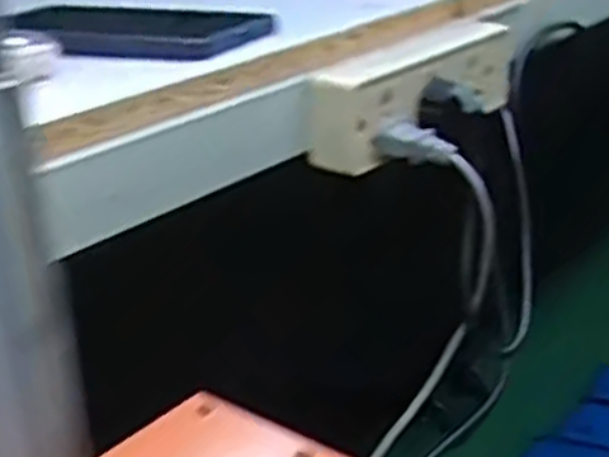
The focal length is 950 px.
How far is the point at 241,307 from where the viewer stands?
1.993ft

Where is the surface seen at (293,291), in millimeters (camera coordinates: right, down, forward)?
(-7, 39, 587)

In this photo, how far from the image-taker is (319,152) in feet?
1.66

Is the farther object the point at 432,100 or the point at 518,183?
the point at 518,183

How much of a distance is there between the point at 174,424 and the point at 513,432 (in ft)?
1.93

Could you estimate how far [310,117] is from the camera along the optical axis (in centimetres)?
50.0

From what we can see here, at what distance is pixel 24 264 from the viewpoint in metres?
0.20

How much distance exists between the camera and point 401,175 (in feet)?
1.65

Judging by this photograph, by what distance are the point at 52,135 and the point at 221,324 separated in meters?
0.25

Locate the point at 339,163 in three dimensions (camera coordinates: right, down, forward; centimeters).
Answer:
(1.8, -3.4, 50.2)

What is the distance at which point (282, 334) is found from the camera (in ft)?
1.99

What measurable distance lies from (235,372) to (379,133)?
0.697ft

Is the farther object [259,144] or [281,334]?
[281,334]

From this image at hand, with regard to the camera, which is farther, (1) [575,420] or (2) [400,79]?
(1) [575,420]

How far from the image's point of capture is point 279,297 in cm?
59.3

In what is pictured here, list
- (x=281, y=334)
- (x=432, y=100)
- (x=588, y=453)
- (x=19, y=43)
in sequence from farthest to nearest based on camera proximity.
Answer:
(x=588, y=453) > (x=281, y=334) > (x=432, y=100) > (x=19, y=43)

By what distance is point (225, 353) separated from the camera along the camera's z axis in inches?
24.76

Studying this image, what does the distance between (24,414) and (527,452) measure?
749 millimetres

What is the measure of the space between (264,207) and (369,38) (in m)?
0.12

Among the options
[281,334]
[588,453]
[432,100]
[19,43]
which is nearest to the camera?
[19,43]

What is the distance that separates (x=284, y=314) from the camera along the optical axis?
23.55 inches

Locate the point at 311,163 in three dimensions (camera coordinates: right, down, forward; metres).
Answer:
(0.004, -0.035, 0.514)

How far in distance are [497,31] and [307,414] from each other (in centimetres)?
27.3
